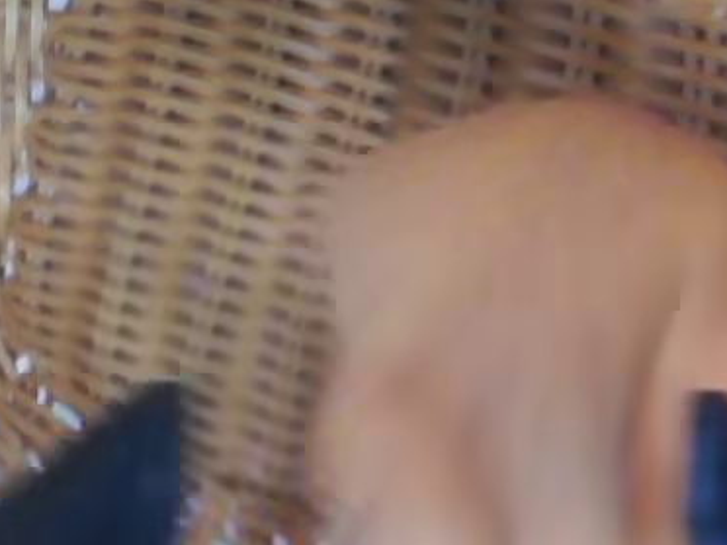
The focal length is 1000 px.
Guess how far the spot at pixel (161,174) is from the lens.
~22.2 centimeters.

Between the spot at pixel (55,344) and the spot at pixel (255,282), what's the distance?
~5.3 centimeters.

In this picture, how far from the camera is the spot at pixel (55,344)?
~23.8 centimeters.

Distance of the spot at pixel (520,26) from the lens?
~18.5 centimeters.

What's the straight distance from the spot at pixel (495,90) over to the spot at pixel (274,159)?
~5.0 centimeters.

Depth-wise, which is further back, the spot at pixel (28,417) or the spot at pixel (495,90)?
The spot at pixel (28,417).

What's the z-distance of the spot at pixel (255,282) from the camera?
~21.8 centimeters.

